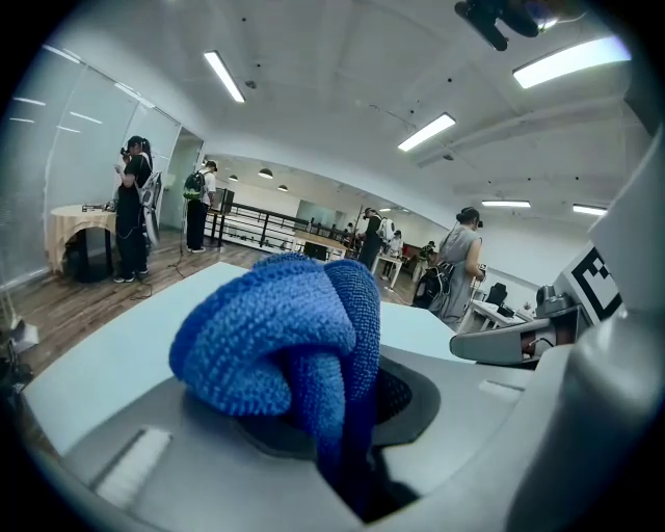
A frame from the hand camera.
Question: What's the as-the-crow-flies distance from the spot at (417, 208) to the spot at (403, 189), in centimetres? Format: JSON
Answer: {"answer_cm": 65}

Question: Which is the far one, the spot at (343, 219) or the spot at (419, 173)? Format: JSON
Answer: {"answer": "spot at (343, 219)"}

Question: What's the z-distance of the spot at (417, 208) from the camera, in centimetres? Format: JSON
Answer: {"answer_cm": 384}

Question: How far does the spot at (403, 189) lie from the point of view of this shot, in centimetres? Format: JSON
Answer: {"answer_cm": 366}

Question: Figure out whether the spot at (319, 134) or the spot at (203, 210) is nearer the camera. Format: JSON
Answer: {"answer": "spot at (203, 210)"}

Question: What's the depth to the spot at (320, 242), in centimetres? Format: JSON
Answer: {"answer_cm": 275}

